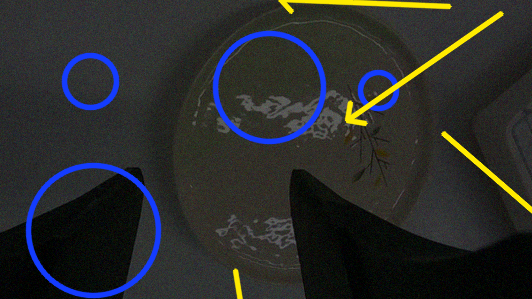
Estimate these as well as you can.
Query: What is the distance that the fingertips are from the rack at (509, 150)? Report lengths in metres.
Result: 0.266 m
